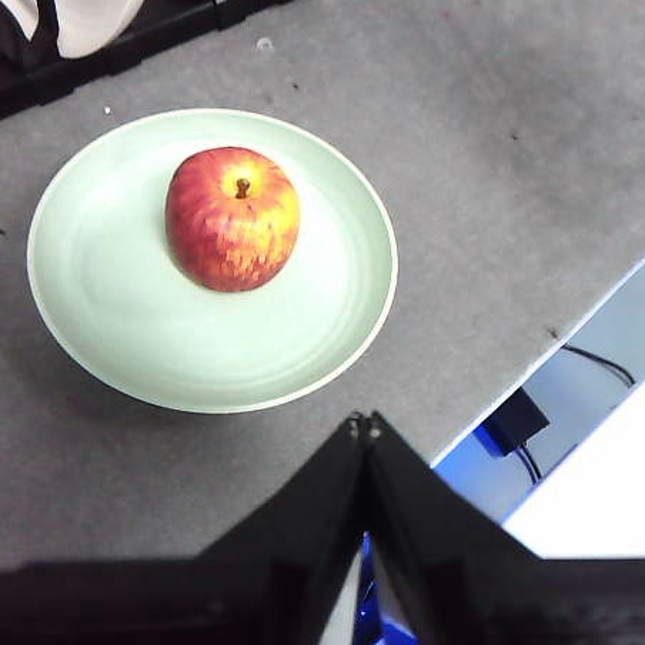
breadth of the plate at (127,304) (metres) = 0.20
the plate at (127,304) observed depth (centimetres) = 36
